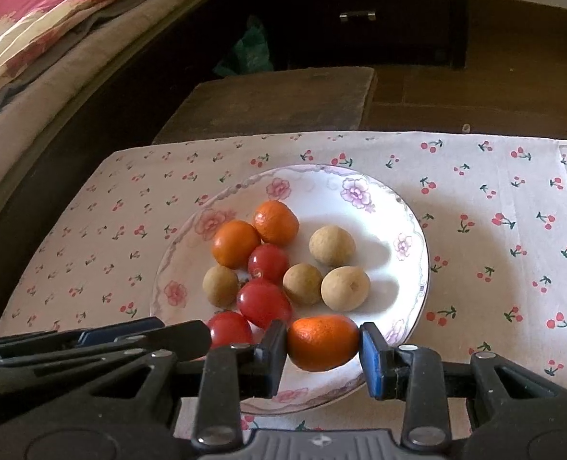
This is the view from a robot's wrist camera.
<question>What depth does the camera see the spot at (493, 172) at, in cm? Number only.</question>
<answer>25.9</answer>
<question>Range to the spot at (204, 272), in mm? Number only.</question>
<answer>266</answer>
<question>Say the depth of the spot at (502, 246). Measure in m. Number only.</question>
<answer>0.218</answer>
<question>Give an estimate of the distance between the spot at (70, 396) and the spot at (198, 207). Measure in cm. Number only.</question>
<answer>28.6</answer>
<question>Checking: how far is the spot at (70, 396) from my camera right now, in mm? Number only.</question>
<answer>62</answer>
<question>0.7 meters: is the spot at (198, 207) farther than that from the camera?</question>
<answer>nope</answer>
